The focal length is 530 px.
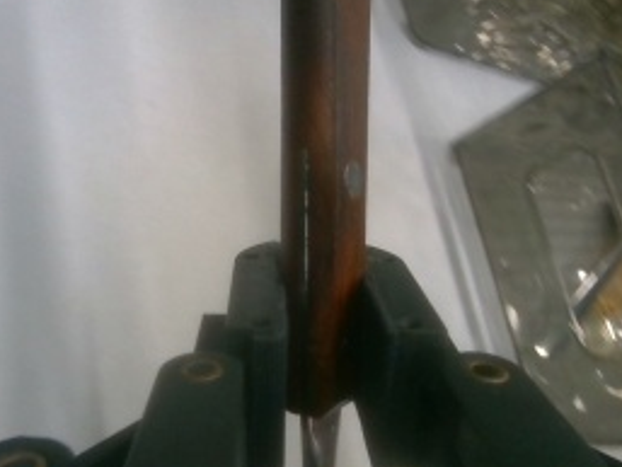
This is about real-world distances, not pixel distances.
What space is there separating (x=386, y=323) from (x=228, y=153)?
0.407 ft

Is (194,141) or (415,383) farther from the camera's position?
(194,141)

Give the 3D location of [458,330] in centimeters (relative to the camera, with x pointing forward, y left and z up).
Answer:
(22.8, -6.2, -4.1)

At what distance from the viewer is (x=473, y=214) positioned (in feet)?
0.852

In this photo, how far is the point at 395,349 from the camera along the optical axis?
0.073 meters

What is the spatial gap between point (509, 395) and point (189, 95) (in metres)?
0.153

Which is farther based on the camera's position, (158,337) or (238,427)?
(158,337)

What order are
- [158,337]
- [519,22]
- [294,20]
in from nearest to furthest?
1. [294,20]
2. [158,337]
3. [519,22]

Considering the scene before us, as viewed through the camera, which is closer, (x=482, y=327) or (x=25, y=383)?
(x=25, y=383)

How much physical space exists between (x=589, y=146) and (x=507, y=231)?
0.158ft

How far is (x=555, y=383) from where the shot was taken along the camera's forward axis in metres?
0.226

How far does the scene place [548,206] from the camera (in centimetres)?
23.0

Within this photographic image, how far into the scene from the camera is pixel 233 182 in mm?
182

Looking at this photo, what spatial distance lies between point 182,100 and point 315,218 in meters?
0.118

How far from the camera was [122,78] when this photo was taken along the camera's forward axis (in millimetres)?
169

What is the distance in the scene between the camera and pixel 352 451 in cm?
17.4

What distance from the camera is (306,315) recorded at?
8.6 cm

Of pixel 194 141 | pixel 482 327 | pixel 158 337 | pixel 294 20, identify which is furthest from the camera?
pixel 482 327

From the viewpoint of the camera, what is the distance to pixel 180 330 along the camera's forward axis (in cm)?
15.2

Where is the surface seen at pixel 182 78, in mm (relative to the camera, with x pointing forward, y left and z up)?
(184, 45, 55)

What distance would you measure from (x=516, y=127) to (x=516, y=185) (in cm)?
2.6

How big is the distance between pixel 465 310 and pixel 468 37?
14.8 cm

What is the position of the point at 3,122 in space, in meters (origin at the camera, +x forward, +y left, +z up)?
(0.141, 0.086, 0.031)
